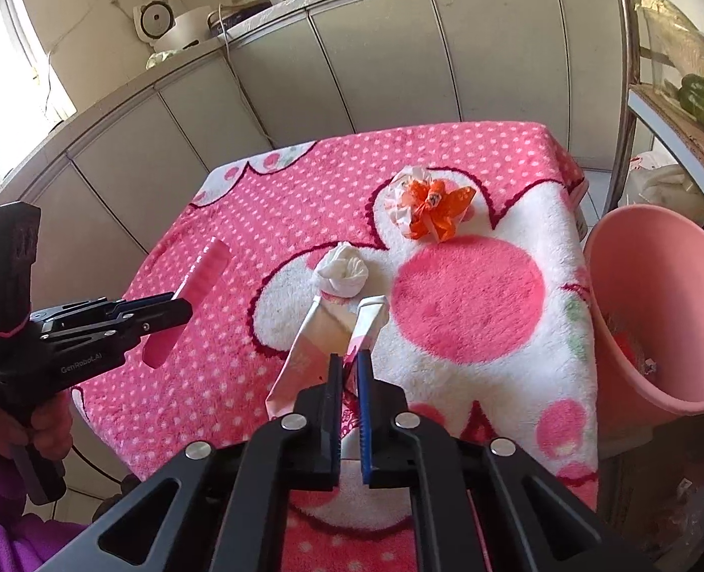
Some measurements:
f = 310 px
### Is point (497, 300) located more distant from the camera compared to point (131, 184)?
No.

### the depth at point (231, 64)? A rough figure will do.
Around 882 millimeters.

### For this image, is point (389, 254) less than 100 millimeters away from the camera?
No.

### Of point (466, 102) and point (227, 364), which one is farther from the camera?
Point (466, 102).

